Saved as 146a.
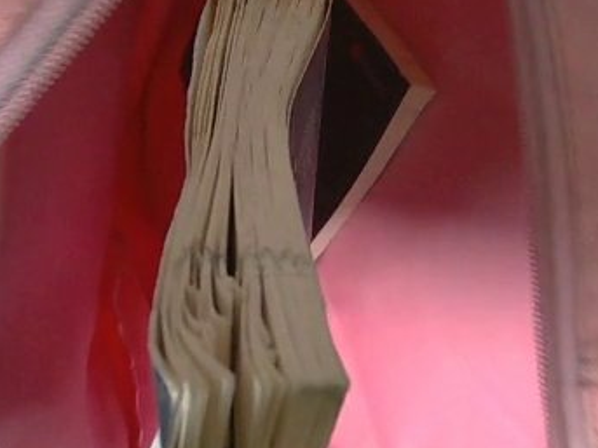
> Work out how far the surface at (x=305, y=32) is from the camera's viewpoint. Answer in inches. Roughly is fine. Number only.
3
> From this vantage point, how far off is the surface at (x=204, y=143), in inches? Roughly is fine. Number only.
3
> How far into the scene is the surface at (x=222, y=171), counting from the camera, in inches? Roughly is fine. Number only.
3
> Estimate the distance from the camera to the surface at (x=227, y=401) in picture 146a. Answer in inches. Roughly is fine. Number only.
2
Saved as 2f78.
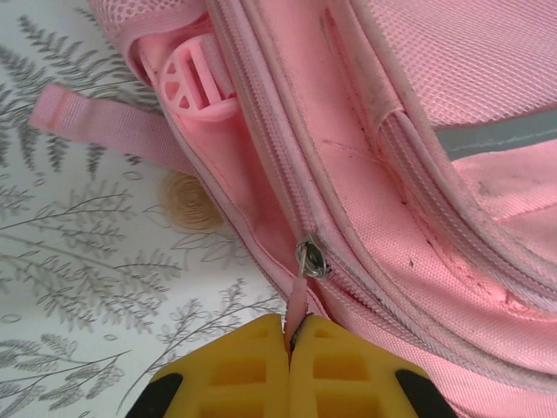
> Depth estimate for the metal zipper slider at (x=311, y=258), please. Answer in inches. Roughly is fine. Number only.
4
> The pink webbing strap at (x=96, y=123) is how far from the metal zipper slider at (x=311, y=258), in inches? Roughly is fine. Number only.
6
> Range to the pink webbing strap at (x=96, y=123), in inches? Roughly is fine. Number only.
7
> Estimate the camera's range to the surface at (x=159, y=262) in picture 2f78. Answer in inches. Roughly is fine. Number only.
7
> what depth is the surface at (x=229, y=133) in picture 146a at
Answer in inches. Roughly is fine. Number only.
3
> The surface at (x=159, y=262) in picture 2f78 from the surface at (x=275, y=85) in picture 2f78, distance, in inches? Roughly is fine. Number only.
5
